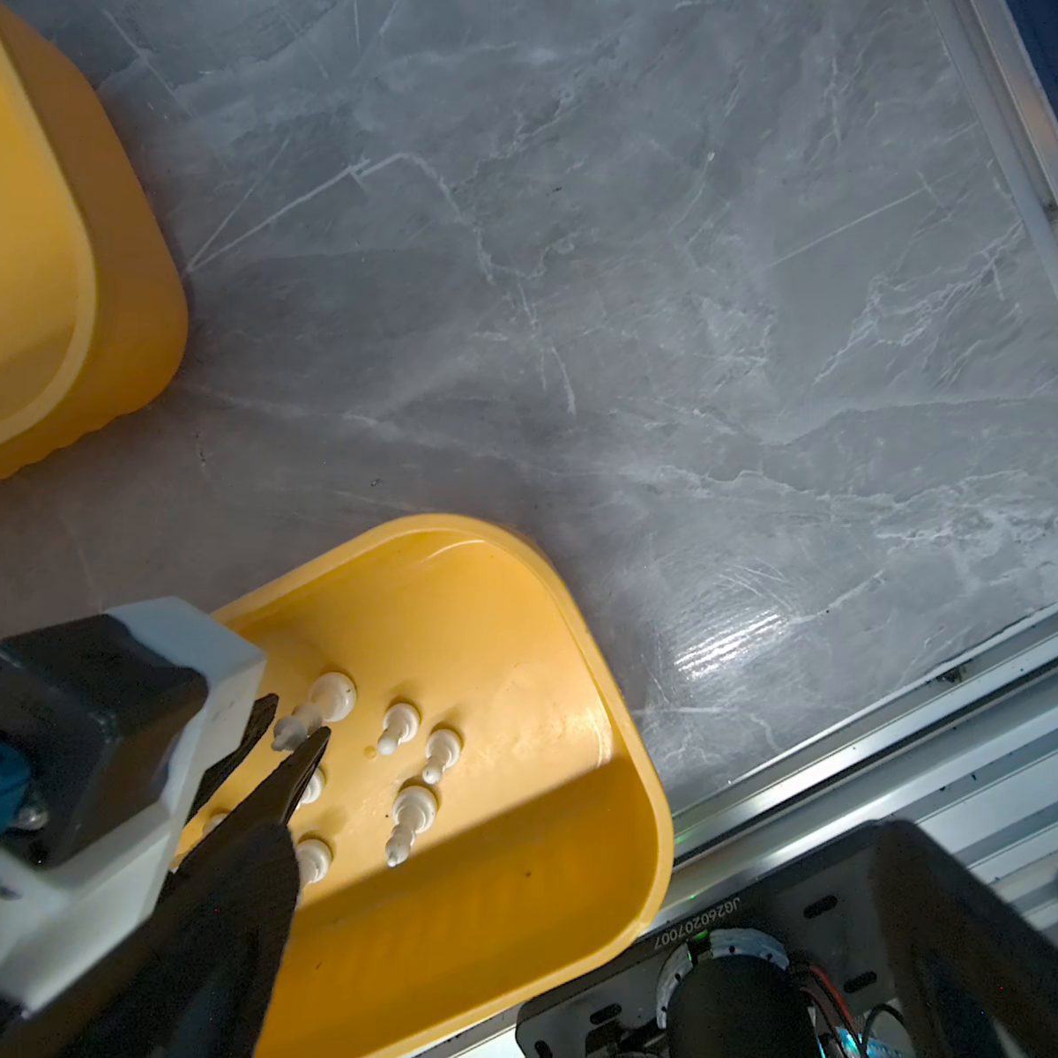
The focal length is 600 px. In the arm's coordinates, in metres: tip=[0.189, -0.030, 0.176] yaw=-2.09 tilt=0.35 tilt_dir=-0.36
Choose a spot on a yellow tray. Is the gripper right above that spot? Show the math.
Yellow tray: pixel (434, 607)
Where the gripper would land: (593, 638)
Error right in the picture ≈ -0.071 m
Error up in the picture ≈ -0.008 m (measured parallel to the ground, though from here the point appears above the landing spot)
Picture right, in the arm's axes = (cos(yaw), sin(yaw)) = (cos(-2.09), sin(-2.09)) = (-0.496, -0.868)
Picture up, in the arm's axes = (-sin(yaw), cos(yaw)) = (0.868, -0.496)
Move = error right × picture right + error up × picture up = -0.071 × (-0.496, -0.868) + (-0.008) × (0.868, -0.496) = (0.028, 0.066) m
New position = tip + move = (0.189, -0.030) + (0.028, 0.066) = (0.217, 0.036) m
Distance to move = √(0.028² + 0.066²) = 0.072 m
Lined up (within 0.02 m)? 0.072 ≥ 0.02, so no
